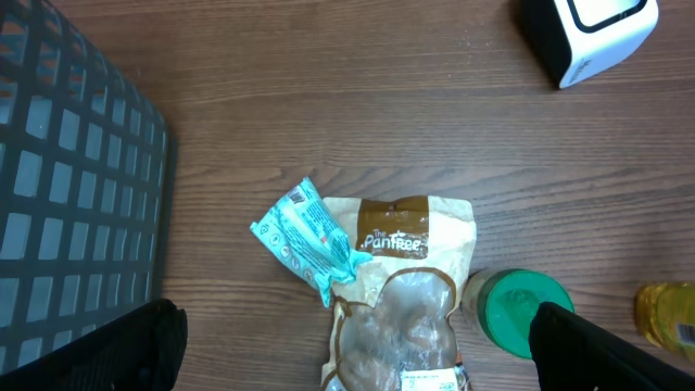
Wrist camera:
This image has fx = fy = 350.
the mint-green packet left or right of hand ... Left.
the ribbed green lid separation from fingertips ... 8.6 in.
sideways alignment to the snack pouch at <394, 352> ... Right by 1.6 in.
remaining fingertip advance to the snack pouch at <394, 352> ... 5.8 in.
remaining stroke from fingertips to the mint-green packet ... 8.6 in.
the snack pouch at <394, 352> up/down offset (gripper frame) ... Down by 7.3 in.
